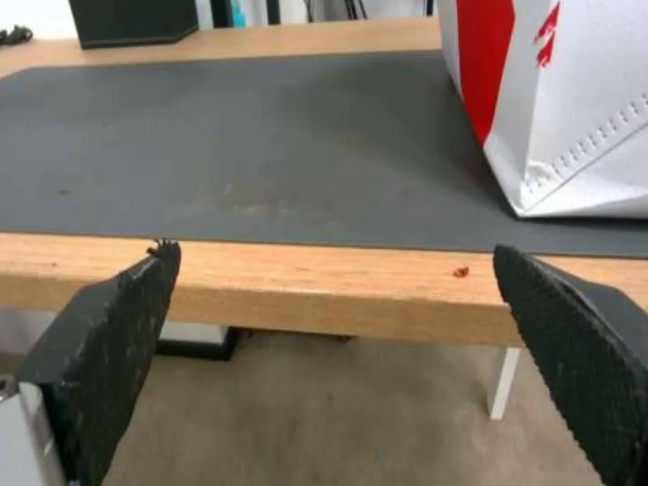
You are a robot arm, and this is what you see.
How far back from the spot at (x=489, y=137) is the spot at (x=525, y=462) along the optical axis? In centimeters, please.
74.2 cm.
Distance of the tiny red scrap @ (x=461, y=271) from camera < 10 cm? True or false?
False.
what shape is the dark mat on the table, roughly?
Roughly rectangular with rounded corners
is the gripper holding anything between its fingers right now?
No, there's nothing held between the fingers.
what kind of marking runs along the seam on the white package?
There's a row of small dashes along the seam.
How far is the tiny red scrap @ (x=461, y=271) to the spot at (x=148, y=98)? In centimeters, please.
40.7 cm.
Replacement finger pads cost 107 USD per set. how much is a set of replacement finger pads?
A set of replacement finger pads costs 107 USD.
the depth at the spot at (x=378, y=382)? In centimeters, please.
118.6 cm.
